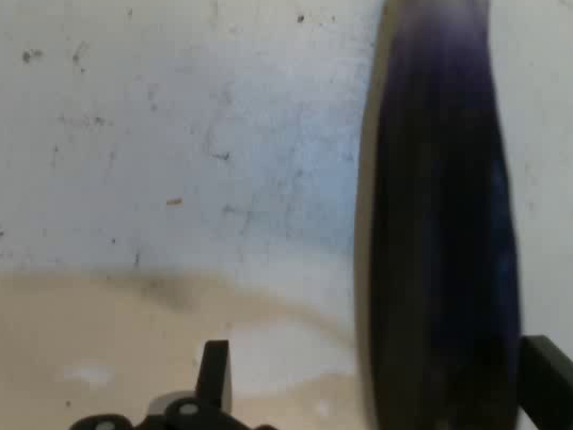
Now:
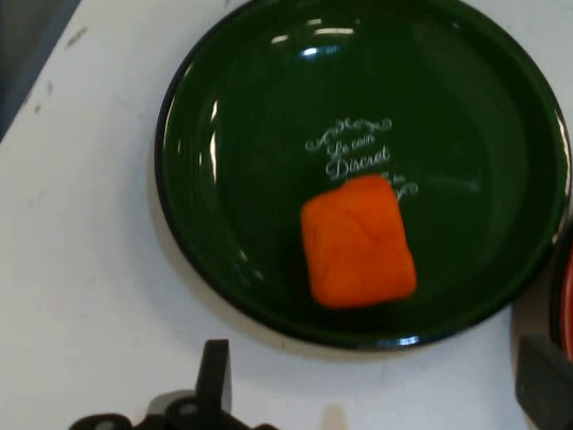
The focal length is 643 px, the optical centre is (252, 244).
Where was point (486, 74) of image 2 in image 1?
out of view
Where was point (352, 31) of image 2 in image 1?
out of view
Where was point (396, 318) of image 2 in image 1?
out of view
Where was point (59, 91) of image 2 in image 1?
out of view
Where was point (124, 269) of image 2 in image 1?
out of view
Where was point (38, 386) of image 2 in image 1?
out of view
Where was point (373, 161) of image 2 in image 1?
out of view
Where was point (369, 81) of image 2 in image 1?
out of view
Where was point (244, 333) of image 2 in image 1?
out of view
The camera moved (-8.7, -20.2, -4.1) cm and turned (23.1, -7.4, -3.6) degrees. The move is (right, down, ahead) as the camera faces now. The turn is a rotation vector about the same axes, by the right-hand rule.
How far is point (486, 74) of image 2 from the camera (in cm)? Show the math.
Same point in image 1: out of view, so can't triangulate
Depth ≈ 38.8 cm
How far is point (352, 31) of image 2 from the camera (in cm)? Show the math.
Same point in image 1: out of view, so can't triangulate
Depth ≈ 40.7 cm
